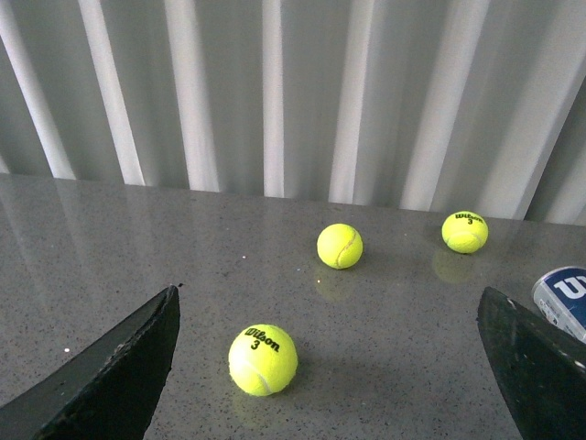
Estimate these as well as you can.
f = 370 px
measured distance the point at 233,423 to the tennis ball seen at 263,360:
67 mm
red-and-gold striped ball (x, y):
red-and-gold striped ball not visible
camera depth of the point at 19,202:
687 mm
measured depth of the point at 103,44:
611 mm
